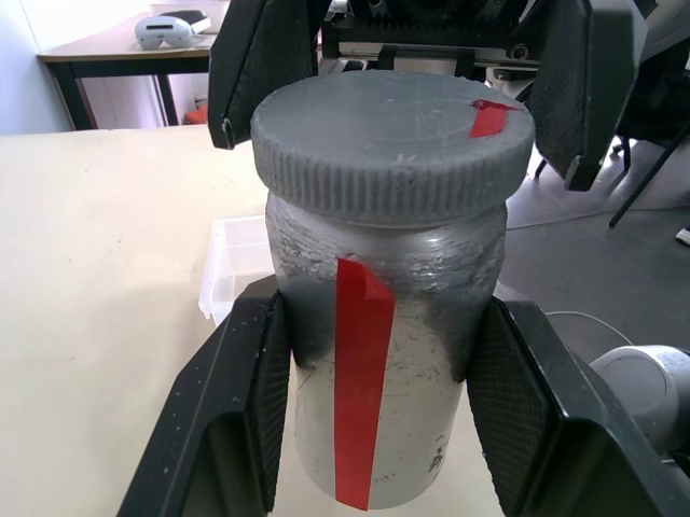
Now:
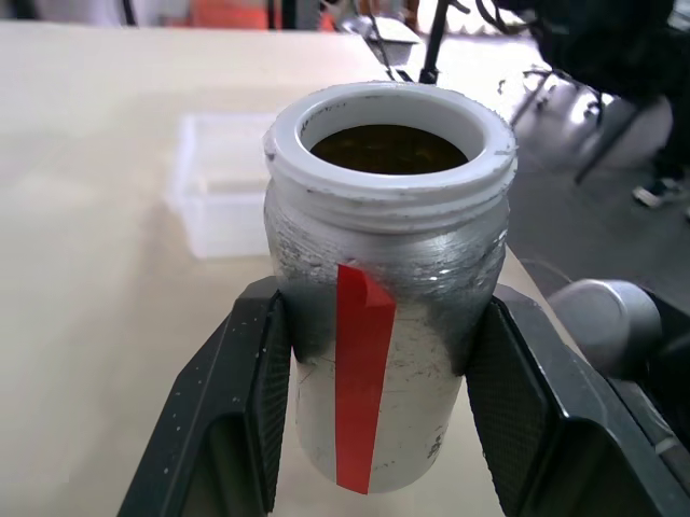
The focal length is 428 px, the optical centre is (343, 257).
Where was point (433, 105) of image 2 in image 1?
moved
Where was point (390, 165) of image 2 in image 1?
moved
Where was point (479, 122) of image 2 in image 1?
moved
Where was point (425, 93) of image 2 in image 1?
moved
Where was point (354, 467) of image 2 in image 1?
on the gripper
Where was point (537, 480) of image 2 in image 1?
on the gripper
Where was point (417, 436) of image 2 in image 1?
on the gripper
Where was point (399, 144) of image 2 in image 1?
moved
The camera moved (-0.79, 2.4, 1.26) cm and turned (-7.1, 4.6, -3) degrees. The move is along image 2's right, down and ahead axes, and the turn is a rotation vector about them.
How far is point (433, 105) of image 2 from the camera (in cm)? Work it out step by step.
In image 1: it moved, so can't triangulate
Depth by eye ≈ 7.9 cm
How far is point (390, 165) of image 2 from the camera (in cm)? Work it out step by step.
In image 1: it moved, so can't triangulate
Depth by eye ≈ 8.6 cm
